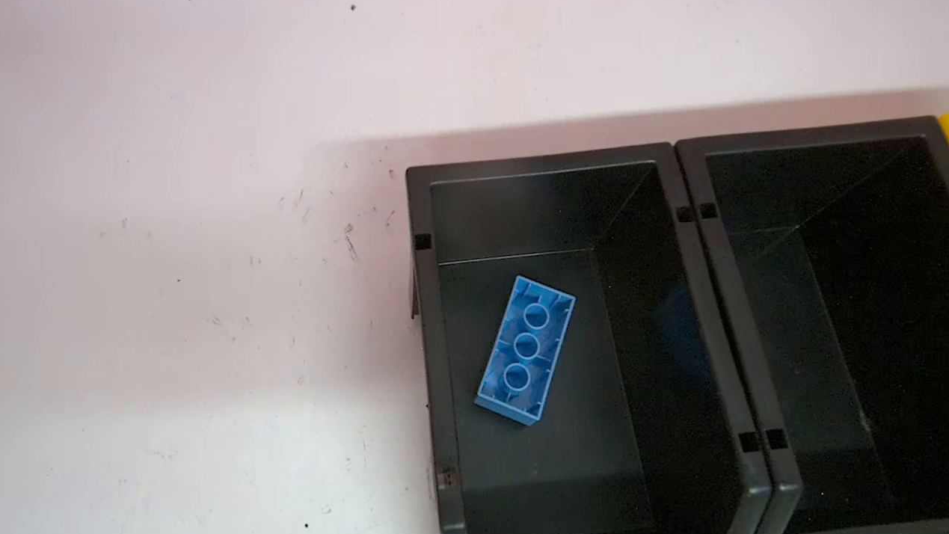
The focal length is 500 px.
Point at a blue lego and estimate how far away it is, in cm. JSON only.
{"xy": [541, 309], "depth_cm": 26.0}
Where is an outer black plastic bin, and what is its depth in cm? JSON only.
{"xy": [925, 437], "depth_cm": 23.4}
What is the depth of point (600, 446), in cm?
25.9
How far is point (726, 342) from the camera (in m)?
0.197
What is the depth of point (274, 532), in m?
0.253
